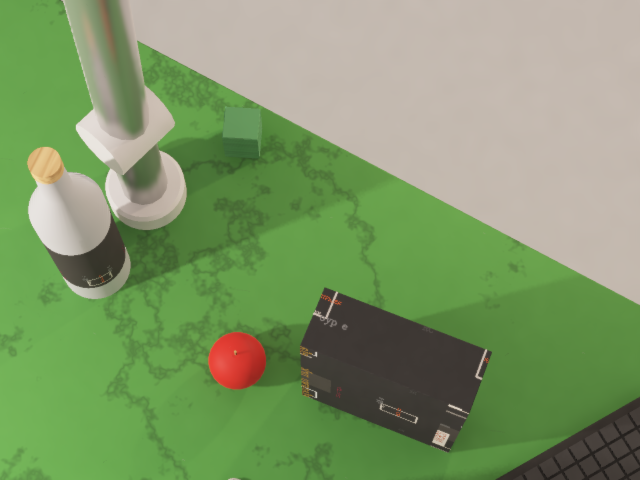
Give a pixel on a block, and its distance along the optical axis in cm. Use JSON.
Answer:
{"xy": [242, 132], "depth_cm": 146.2}

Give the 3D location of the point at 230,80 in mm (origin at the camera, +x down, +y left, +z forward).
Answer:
(-316, 178, 2583)

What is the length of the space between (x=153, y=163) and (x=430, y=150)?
1.229 m

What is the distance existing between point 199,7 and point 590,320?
4.675 feet

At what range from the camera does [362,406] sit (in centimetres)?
135.3

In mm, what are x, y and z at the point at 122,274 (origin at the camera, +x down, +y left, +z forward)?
(38, 218, 1436)

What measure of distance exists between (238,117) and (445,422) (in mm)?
429

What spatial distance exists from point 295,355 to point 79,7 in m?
0.544

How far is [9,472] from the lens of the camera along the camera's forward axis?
1388mm

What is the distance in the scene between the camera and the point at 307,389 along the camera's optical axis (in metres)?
1.381

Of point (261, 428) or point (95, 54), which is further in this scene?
point (261, 428)

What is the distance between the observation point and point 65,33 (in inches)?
61.60

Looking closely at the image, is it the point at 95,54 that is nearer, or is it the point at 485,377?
the point at 95,54

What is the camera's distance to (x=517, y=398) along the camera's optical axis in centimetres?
141.7

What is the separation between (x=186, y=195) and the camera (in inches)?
58.66

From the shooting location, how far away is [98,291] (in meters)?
1.430

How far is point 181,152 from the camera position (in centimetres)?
151.3

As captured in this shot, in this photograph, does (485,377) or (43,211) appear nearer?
(43,211)
